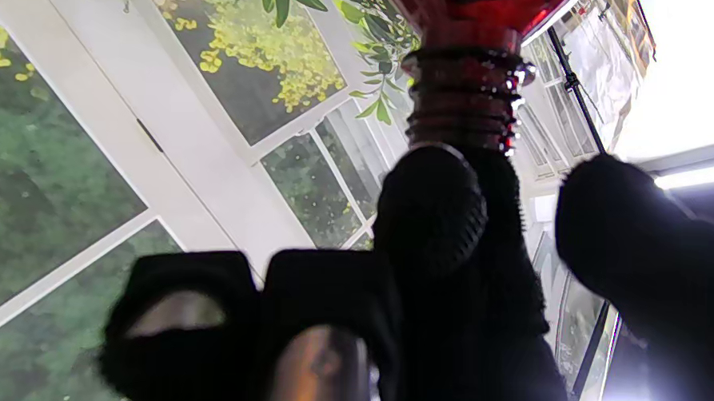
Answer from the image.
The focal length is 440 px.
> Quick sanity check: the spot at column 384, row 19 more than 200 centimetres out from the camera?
no
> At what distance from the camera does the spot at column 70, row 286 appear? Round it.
About 40 centimetres.
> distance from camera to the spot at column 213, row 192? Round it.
Approximately 50 centimetres.
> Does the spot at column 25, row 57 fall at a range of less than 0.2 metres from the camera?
no
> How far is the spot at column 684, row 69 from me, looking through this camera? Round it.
I'd say 296 centimetres.
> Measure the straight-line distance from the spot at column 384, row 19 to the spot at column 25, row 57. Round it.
Approximately 49 centimetres.
